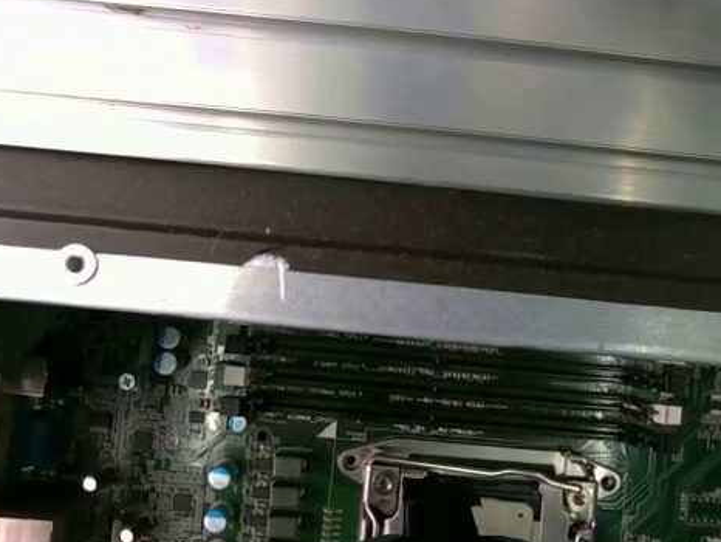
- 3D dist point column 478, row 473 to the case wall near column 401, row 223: 17 cm
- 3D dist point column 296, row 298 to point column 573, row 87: 22 cm
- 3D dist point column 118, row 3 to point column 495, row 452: 23 cm
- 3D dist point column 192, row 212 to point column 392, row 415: 16 cm
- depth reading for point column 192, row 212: 7 cm
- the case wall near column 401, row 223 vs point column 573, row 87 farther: point column 573, row 87
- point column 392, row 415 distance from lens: 22 cm
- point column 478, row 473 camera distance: 22 cm
